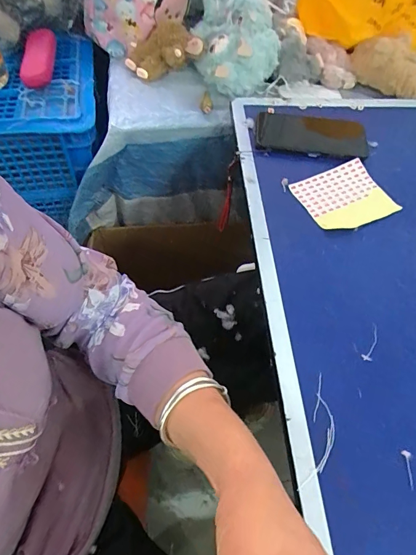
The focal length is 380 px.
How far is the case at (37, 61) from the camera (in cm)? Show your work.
Endpoints: (43, 28), (33, 88)
Actual size ≈ 9.9 cm
Size in pixels = sqrt((43 - 33)^2 + (88 - 28)^2) = 61 px
Depth = focal length * actual size / size in pixels = 380 * 9.9 / 61 = 61.7 cm
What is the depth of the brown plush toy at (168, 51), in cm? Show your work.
Endpoints: (138, 77), (187, 30)
Actual size ≈ 11.9 cm
Size in pixels = sqrt((187 - 138)^2 + (77 - 30)^2) = 68 px
Depth = focal length * actual size / size in pixels = 380 * 11.9 / 68 = 66.5 cm
